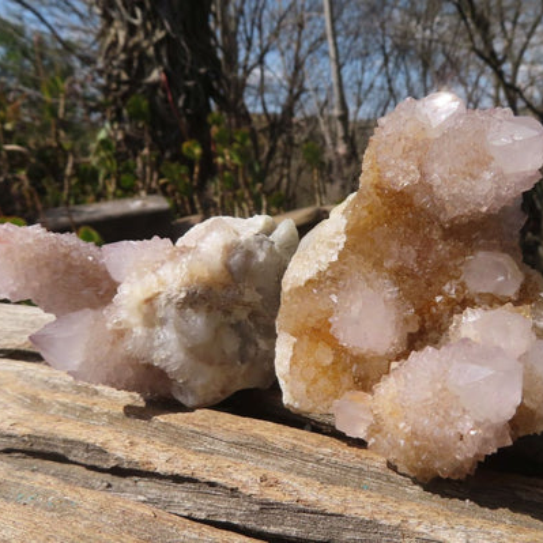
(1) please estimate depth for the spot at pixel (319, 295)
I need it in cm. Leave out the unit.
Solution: 20.5
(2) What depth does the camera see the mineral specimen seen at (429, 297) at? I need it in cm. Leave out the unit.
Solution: 20.4
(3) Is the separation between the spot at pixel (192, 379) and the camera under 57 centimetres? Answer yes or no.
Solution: Yes.
